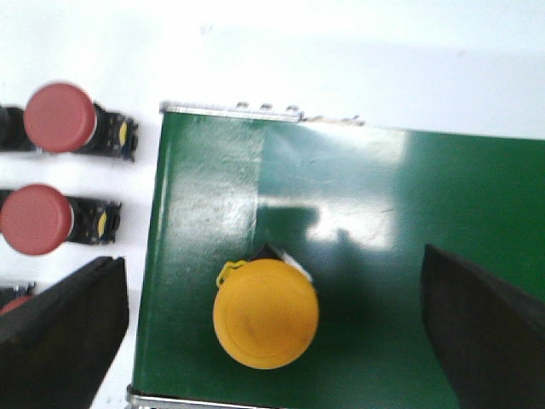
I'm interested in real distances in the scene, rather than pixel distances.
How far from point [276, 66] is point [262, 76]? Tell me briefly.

The distance is about 1.2cm.

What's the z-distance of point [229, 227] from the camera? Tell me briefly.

That's 22.4cm.

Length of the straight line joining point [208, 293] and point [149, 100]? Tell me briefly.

About 15.4cm.

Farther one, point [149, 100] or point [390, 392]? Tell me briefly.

The farther one is point [149, 100].

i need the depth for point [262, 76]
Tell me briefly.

30.2cm or so.

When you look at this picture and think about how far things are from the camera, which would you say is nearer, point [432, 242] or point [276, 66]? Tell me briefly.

Point [432, 242] is the nearer one.

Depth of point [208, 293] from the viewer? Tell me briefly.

The depth is 22.2cm.

